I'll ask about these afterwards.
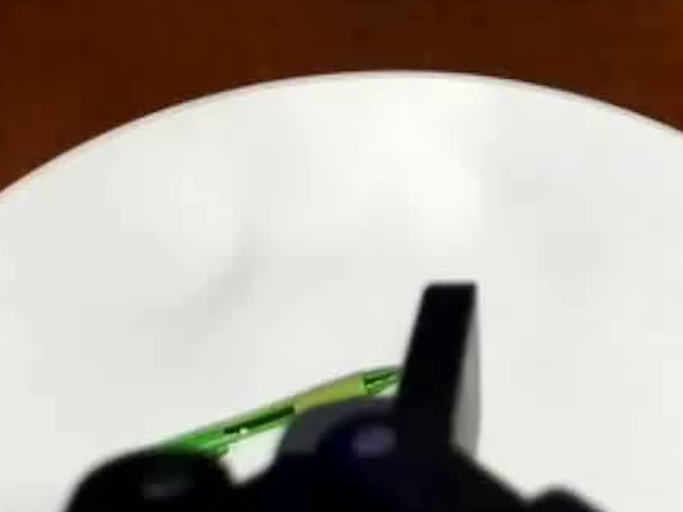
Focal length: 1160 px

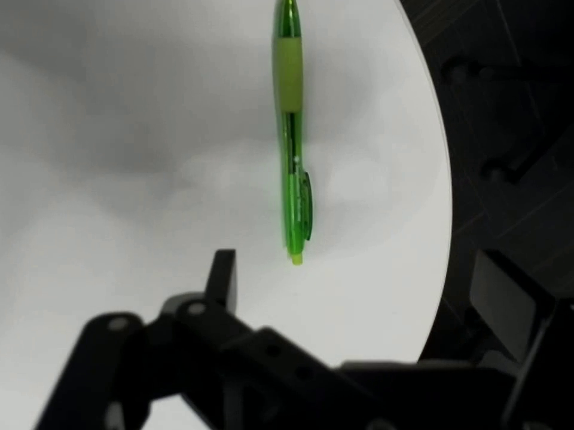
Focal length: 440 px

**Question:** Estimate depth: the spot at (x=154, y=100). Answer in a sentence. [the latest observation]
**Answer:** The spot at (x=154, y=100) sits about 18.4 centimetres away.

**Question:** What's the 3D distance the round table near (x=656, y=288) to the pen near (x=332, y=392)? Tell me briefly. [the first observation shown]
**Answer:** Estimated: 15.1 centimetres.

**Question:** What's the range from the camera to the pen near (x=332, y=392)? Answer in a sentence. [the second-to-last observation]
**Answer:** It's about 52.5 centimetres away.

